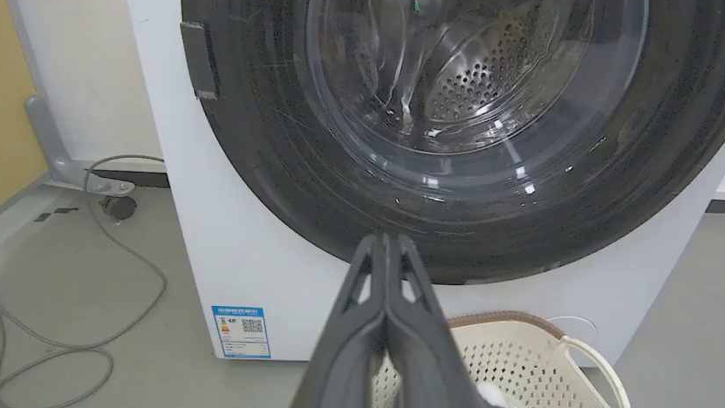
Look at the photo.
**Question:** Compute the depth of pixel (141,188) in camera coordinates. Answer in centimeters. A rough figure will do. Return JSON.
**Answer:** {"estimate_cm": 112}

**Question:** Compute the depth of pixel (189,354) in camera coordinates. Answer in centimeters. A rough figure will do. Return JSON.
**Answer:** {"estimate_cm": 69}

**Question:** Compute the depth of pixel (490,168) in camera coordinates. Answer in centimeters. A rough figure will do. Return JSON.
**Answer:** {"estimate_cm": 49}

